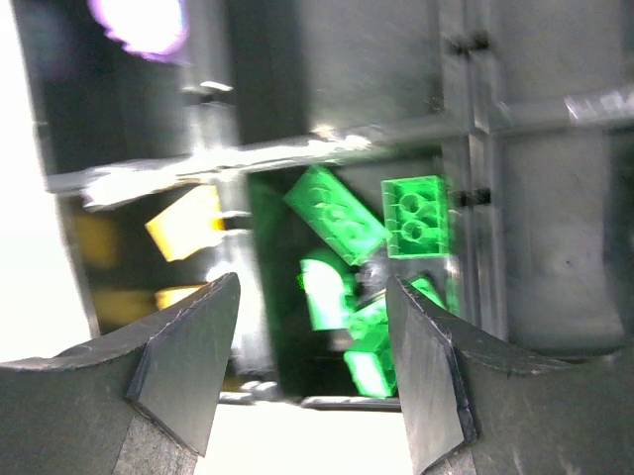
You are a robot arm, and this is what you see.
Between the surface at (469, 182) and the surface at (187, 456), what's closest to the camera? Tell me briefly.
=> The surface at (187, 456), I think.
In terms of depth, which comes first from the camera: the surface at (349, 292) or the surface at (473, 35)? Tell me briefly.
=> Going with the surface at (473, 35).
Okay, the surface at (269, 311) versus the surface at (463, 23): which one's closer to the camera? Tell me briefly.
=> The surface at (463, 23) is the nearer one.
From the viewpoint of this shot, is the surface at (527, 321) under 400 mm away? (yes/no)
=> yes
